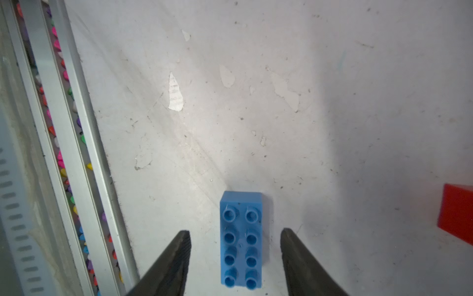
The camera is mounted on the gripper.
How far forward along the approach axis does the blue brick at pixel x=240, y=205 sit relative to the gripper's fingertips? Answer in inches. roughly 1 in
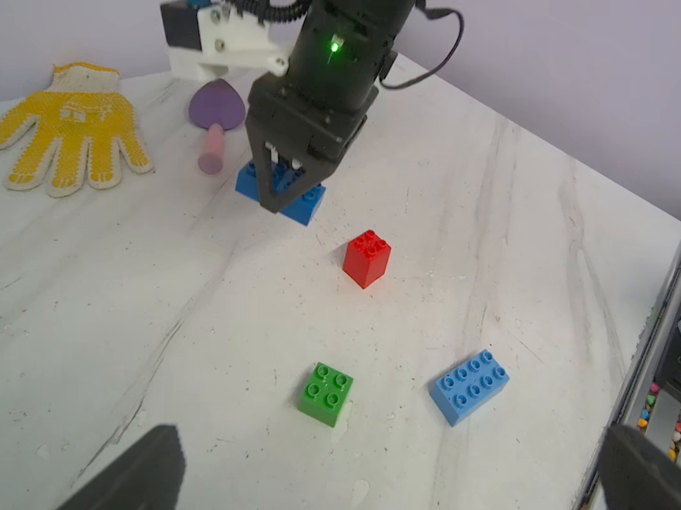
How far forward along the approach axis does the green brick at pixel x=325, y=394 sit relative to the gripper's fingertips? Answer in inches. roughly 7 in
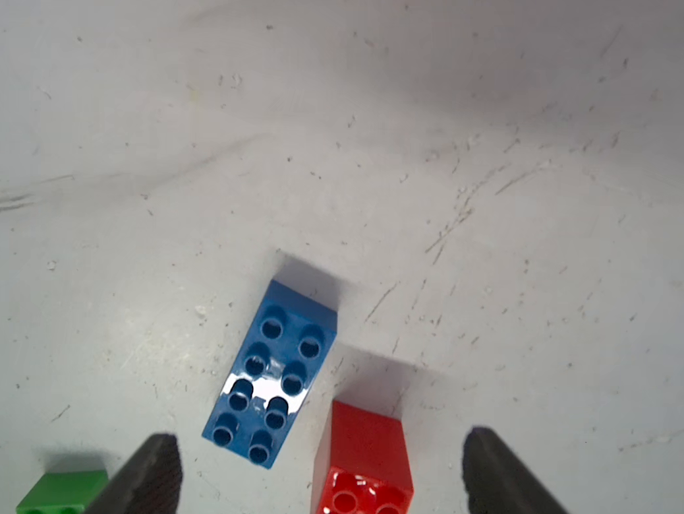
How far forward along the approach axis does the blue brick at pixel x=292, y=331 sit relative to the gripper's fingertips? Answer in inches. roughly 3 in
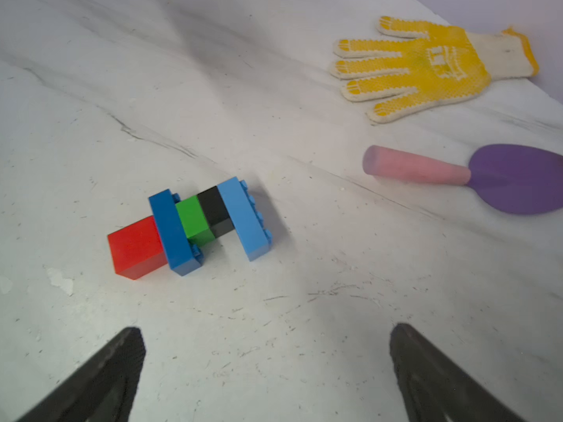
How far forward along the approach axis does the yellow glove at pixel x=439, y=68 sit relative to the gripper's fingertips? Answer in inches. roughly 11 in
